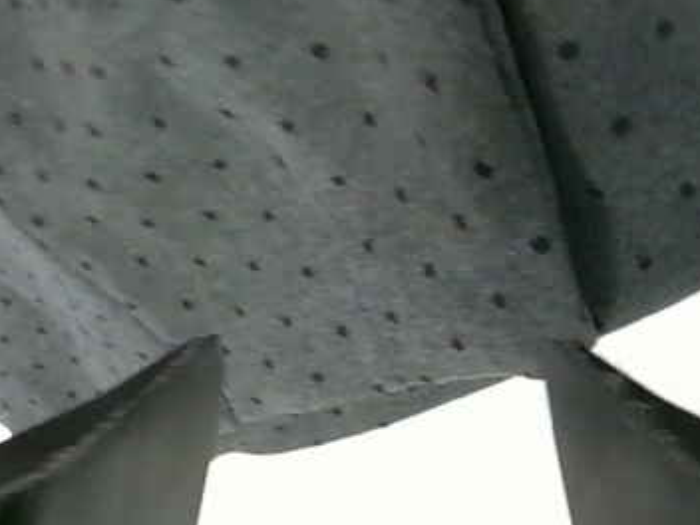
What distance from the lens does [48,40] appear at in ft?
0.875

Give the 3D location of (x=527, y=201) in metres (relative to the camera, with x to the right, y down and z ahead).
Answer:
(0.045, -0.017, 0.193)

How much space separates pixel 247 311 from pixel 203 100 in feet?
0.245

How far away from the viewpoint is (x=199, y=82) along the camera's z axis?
236 mm

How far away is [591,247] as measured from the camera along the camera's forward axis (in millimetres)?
193

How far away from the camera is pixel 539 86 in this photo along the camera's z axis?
18.1 cm

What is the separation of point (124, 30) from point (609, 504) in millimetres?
201

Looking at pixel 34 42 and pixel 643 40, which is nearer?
pixel 643 40

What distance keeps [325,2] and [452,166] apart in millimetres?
54

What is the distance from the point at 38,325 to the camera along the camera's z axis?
0.342 metres

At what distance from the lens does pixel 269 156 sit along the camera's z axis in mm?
238

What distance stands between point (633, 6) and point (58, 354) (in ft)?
0.900

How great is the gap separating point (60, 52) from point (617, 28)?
186 mm

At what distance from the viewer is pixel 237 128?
23.9 cm

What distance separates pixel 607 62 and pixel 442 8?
41 millimetres

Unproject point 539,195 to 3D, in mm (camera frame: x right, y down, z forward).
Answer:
(48, -18, 192)

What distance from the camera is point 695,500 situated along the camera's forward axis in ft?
0.269

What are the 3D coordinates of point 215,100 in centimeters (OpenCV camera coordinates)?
(-4.0, -5.1, 23.7)

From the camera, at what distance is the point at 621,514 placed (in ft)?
0.360
